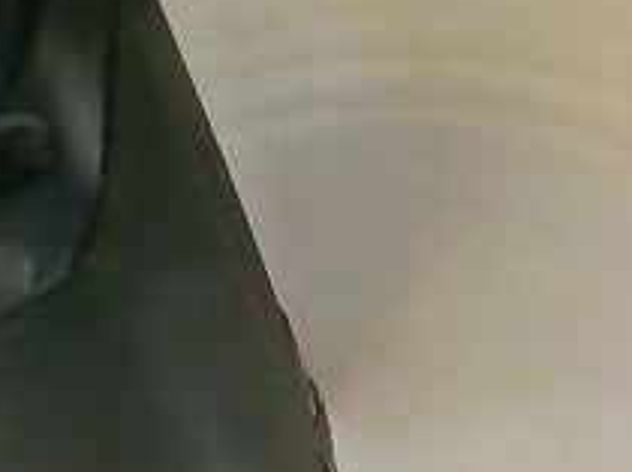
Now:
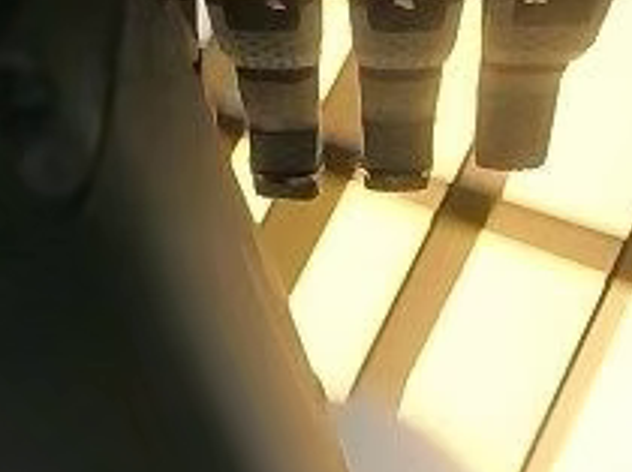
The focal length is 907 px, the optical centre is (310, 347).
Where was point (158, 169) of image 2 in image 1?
on the gripper
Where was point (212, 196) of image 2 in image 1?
on the gripper
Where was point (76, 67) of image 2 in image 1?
on the gripper
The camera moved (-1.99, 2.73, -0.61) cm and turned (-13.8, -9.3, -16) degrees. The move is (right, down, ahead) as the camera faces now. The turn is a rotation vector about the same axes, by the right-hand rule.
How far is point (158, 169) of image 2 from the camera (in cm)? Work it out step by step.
Match in image 1: it moves with the camera, so can't triangulate
Estimated depth ≈ 5.9 cm
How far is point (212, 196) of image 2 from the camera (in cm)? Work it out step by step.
Match in image 1: it moves with the camera, so can't triangulate
Estimated depth ≈ 6.6 cm
